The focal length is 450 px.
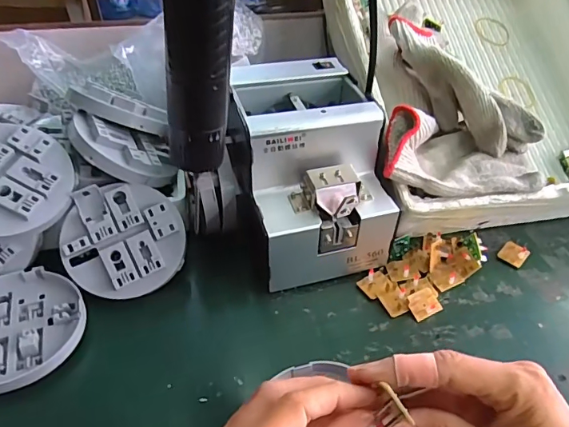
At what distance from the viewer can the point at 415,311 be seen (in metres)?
0.403

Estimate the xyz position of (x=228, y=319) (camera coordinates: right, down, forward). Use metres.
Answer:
(-0.049, 0.094, 0.405)

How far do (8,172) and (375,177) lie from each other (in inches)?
12.61

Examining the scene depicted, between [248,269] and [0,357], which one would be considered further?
[248,269]

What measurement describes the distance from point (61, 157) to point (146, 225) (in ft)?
0.314

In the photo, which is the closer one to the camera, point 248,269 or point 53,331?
point 53,331

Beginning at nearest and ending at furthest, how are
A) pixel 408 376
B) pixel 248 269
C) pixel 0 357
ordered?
pixel 408 376 < pixel 0 357 < pixel 248 269

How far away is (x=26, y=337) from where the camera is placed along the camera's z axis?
37.1 cm

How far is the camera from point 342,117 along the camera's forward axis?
391mm

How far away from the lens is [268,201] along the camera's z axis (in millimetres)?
403

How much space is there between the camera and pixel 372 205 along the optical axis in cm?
40.2

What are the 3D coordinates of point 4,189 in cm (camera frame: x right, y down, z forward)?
(-23.1, -2.0, 39.0)

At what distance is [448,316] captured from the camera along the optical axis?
405 millimetres

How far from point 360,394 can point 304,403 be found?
0.109 feet

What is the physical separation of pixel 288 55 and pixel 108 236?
360 mm

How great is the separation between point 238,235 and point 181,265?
0.203ft

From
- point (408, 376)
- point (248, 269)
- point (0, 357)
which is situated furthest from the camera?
point (248, 269)

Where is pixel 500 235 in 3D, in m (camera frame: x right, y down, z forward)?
(0.239, 0.024, 0.484)

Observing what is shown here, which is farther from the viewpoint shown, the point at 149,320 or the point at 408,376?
the point at 149,320

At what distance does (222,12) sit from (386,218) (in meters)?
0.239

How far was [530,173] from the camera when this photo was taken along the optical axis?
0.438 metres

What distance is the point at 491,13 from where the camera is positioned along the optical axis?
616 millimetres

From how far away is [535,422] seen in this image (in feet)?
0.691
